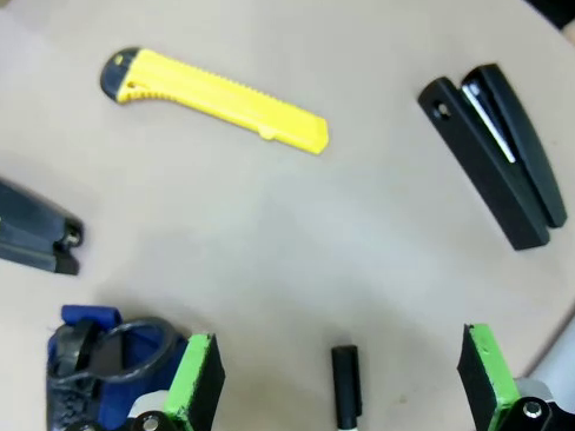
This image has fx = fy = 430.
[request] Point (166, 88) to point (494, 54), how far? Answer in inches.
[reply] ~7.3 inches
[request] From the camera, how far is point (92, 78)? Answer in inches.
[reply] The depth is 8.1 inches.
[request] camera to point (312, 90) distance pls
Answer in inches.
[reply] Somewhere near 8.4 inches.
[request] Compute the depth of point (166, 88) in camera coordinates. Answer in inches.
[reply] Estimated at 7.7 inches.
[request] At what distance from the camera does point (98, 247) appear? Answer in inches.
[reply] Looks like 7.8 inches.
